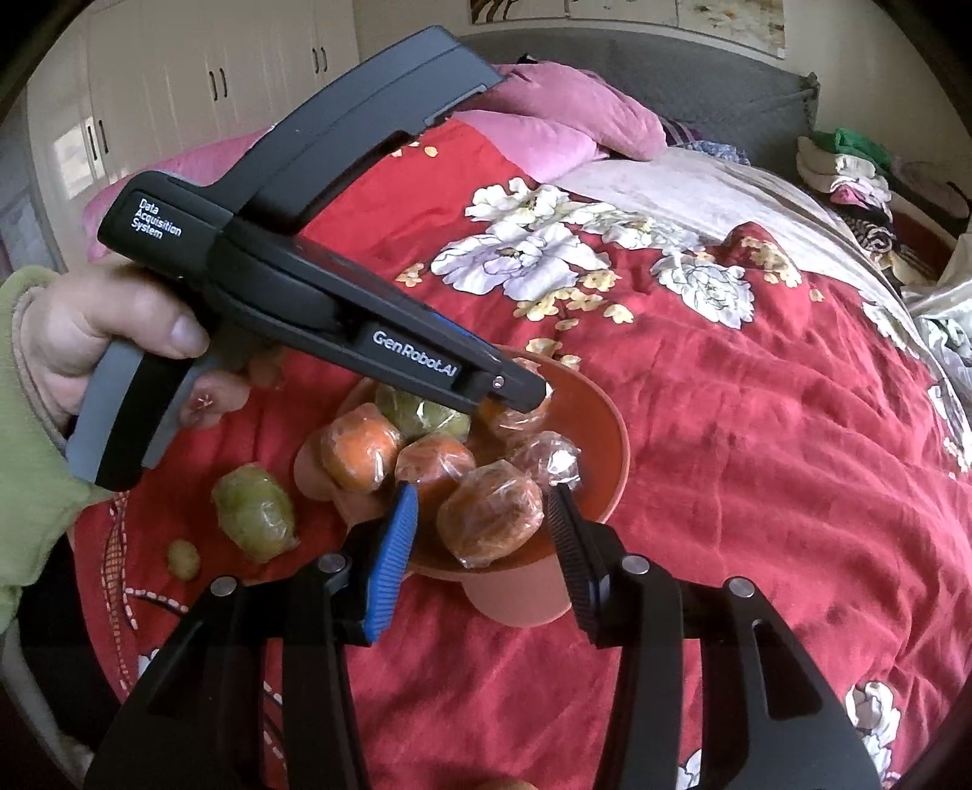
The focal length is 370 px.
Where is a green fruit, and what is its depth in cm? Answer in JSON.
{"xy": [413, 415], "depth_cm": 17.8}
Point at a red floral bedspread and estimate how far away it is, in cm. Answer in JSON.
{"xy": [791, 459], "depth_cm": 14.9}
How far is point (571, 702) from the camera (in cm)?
10.1
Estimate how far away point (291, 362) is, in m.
0.239
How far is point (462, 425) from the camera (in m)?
0.186
